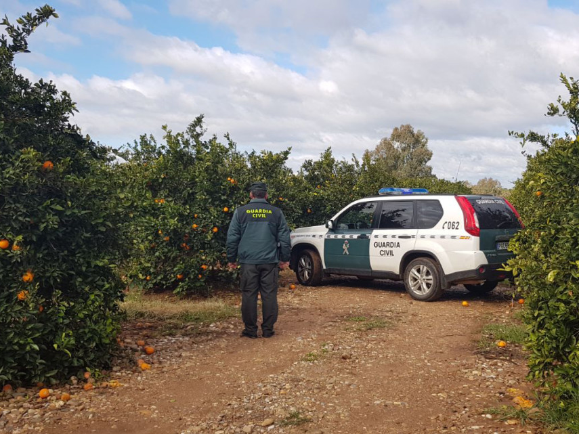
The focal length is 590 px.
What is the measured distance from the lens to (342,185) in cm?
1381

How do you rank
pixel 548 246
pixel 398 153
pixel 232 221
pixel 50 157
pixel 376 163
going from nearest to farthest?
pixel 548 246 → pixel 50 157 → pixel 232 221 → pixel 376 163 → pixel 398 153

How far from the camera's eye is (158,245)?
9977mm

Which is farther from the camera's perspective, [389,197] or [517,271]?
[389,197]

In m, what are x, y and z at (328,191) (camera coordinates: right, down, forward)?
(0.87, -0.57, 13.02)

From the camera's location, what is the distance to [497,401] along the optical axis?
4857mm

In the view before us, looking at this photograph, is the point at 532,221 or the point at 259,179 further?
the point at 259,179

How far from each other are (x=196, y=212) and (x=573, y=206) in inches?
270

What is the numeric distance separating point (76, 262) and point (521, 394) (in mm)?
4162

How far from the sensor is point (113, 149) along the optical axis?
244 inches

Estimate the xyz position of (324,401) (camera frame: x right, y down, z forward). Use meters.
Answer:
(0.30, 1.59, 5.04)

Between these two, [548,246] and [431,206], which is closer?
[548,246]

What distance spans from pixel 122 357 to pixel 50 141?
91.0 inches

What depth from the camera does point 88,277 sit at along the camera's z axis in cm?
564

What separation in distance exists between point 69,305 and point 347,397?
2.65 meters

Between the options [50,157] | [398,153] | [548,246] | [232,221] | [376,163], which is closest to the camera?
[548,246]

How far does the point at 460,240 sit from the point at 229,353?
436 cm

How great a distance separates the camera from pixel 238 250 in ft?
25.0

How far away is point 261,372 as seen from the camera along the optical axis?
19.4ft

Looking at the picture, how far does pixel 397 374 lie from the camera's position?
5.75 metres

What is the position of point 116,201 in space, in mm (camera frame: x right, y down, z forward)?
(-1682, -152, 5811)

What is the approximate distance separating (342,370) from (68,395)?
2.55 meters

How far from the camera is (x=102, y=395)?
5.29m
